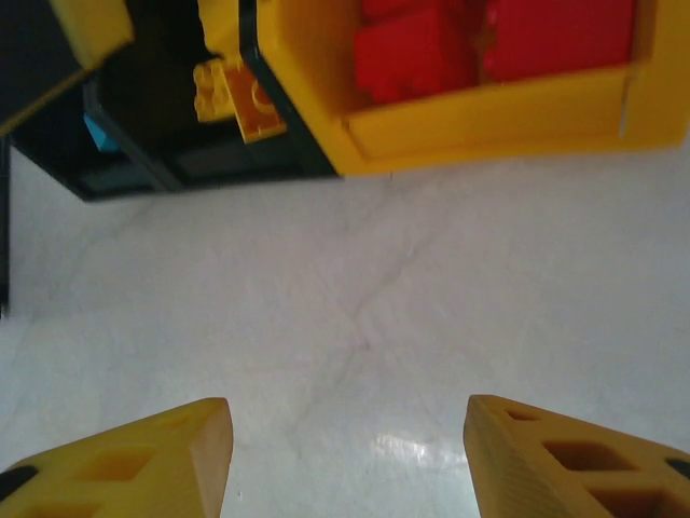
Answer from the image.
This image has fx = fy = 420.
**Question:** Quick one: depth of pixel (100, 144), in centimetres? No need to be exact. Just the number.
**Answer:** 30

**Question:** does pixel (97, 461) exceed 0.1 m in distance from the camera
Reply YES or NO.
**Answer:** NO

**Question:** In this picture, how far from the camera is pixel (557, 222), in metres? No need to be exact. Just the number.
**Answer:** 0.17

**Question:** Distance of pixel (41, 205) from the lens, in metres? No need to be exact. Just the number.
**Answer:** 0.45

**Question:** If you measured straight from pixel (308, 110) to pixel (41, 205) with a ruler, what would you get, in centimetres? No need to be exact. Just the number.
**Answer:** 42

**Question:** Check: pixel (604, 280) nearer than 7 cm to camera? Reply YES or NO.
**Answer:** NO

